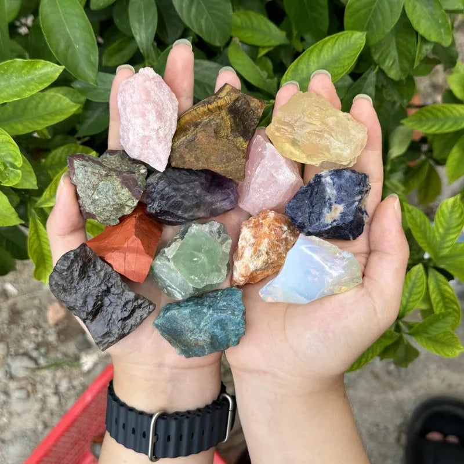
Checking: how far is the rough raw crystal @ [98, 296] from my camera right now? Report lengths in cm.
Answer: 35.4 centimeters or so.
Checking: how far is the rough raw crystal @ [98, 296] from the black watch @ [170, 427]? Report lengths in cm.
Answer: 7.3 centimeters
distance camera the pink raw crystal @ [148, 118]
Report lengths in cm.
Answer: The camera is 36.2 centimeters from the pink raw crystal @ [148, 118].
What depth does the camera see the pile of gemstones at? Report lengths in cm.
Answer: The camera is 37.1 centimeters from the pile of gemstones.
Guess how far the yellow citrine stone @ [316, 132] is from the lens. Report lengths in cm.
Answer: 36.8 centimeters or so.
